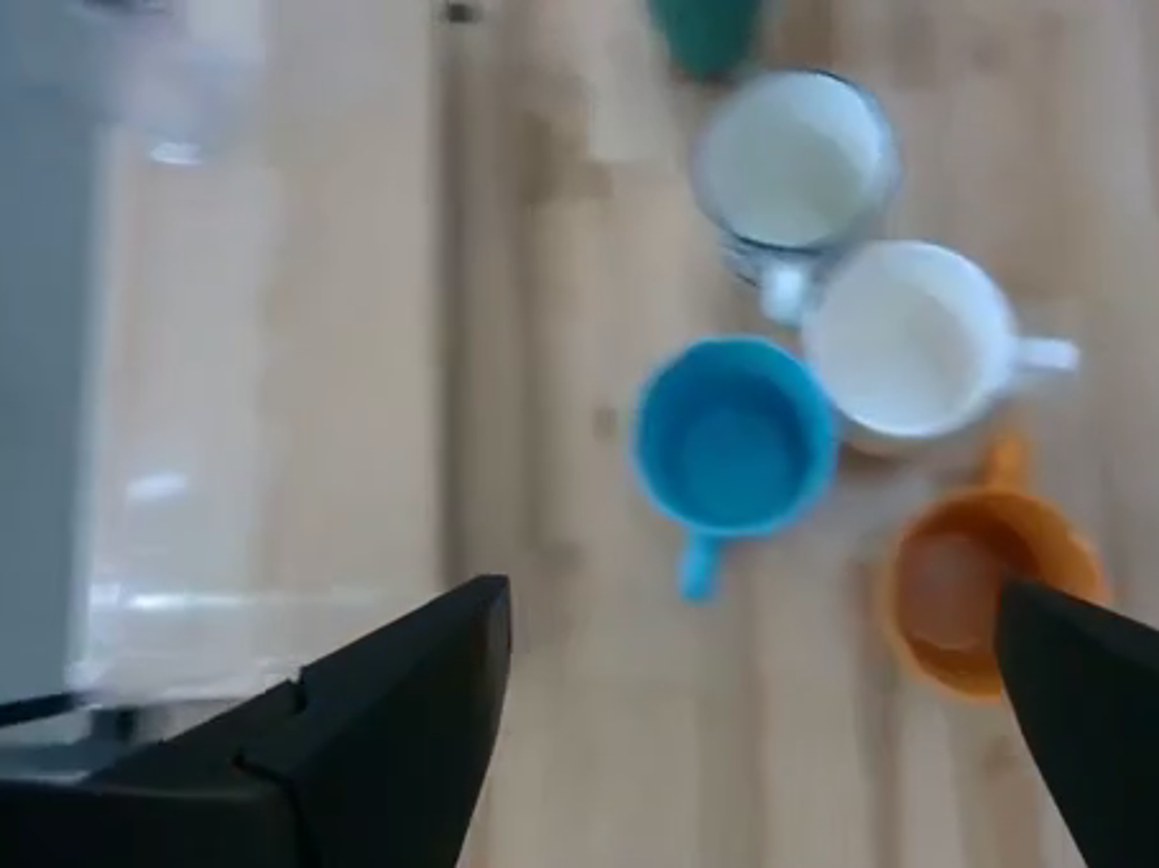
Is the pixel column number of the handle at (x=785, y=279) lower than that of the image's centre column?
No.
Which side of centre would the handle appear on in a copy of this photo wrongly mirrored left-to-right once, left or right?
Left.
